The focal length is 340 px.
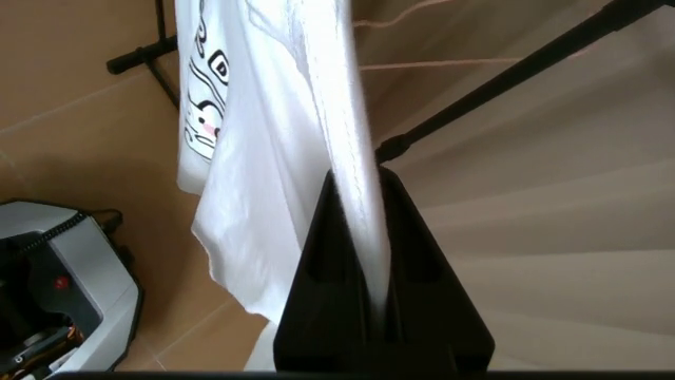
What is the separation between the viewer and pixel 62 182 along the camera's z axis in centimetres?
105.3

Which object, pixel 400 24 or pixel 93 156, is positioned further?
pixel 93 156

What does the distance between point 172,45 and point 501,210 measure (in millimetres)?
1196

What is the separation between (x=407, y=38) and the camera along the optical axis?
0.68 m

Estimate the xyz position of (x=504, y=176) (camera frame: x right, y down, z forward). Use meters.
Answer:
(0.345, -0.025, 0.695)

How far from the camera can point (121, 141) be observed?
1122mm

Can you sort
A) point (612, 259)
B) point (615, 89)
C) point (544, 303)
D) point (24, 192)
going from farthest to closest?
point (24, 192)
point (544, 303)
point (612, 259)
point (615, 89)

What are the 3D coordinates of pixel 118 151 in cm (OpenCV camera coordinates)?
(-71.9, -12.4, 111.5)

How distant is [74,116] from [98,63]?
197mm

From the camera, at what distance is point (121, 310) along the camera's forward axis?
852 millimetres

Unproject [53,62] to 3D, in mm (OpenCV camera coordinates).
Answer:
(-908, -405, 1077)

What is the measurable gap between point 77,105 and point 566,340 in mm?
1556

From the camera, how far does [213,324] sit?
1148 millimetres

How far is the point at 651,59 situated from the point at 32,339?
1293mm

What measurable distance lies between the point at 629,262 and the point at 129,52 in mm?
1480

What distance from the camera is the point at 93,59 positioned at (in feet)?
3.68

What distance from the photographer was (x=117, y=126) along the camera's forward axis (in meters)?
1.12

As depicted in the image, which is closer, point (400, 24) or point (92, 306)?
point (400, 24)

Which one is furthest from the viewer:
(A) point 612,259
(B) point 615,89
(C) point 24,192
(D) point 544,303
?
(C) point 24,192

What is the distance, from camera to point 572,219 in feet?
2.04

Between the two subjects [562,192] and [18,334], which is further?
[18,334]

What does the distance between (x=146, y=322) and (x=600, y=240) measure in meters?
1.23

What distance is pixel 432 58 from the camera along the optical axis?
668 mm
